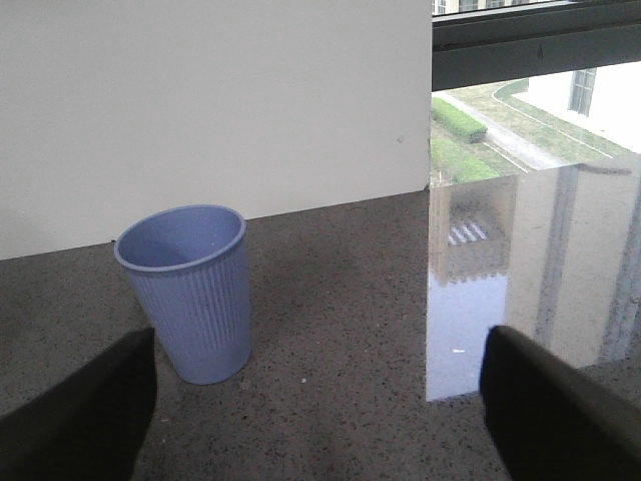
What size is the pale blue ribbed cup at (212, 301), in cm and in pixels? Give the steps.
True size ≈ 12.0 cm
Edge pixels: (165, 212), (245, 362)
Size in the image = sqrt((245 - 165)^2 + (362 - 212)^2) = 170 px
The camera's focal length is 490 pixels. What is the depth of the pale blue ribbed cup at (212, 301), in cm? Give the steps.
Distance from the camera = focal length * true size / size in the image = 490 * 12.0 / 170 = 34.6 cm
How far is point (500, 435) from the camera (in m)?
0.106
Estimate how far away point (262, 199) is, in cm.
54.9
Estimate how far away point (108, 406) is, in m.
0.089
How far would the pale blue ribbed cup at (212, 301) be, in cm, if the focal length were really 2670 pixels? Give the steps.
Distance from the camera = focal length * true size / size in the image = 2670 * 12.0 / 170 = 188.5 cm
